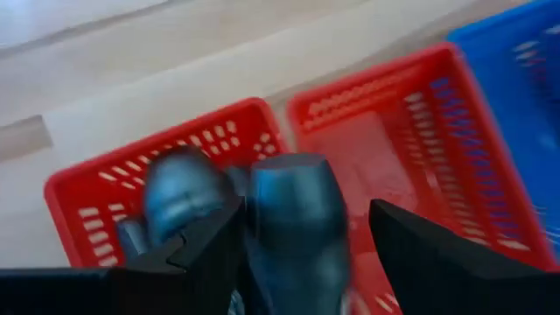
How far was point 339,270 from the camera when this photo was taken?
9.5 centimetres

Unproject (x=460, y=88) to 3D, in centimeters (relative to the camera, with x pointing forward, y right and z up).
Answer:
(17.3, 11.0, 4.4)

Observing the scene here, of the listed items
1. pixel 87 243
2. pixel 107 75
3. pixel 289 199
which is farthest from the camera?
pixel 107 75

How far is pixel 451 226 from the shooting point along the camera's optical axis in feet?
0.704

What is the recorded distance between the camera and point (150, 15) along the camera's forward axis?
20.0 centimetres

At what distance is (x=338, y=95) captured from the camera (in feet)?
0.557

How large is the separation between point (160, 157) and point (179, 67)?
8.4 centimetres

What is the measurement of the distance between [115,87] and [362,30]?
19.4cm

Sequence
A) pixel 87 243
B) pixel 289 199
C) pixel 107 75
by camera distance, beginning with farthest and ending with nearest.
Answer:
1. pixel 107 75
2. pixel 87 243
3. pixel 289 199

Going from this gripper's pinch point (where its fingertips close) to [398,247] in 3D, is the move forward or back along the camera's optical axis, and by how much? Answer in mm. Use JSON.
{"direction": "back", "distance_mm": 25}

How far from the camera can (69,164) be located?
0.175 meters

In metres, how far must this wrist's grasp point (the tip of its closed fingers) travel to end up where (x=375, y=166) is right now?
0.122

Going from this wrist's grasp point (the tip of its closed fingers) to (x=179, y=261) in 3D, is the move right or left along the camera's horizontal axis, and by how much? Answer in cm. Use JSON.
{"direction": "left", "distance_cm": 3.2}

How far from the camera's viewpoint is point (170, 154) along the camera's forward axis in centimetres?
14.1

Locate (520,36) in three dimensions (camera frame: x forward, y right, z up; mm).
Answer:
(212, 180, 94)

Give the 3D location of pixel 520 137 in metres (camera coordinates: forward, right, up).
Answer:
(0.238, 0.202, 0.019)

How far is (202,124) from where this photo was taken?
158 mm

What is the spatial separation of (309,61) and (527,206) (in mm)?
169

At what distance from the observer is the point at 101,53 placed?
0.620 ft

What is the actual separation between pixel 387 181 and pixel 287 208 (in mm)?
145

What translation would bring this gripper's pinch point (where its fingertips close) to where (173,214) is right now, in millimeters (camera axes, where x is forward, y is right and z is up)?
(13, -57, -5)

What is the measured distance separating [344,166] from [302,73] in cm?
7.7

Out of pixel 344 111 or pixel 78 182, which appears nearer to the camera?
pixel 78 182

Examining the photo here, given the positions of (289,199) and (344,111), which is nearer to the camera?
(289,199)

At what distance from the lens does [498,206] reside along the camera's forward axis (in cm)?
17.6

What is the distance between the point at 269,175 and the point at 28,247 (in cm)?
16.8
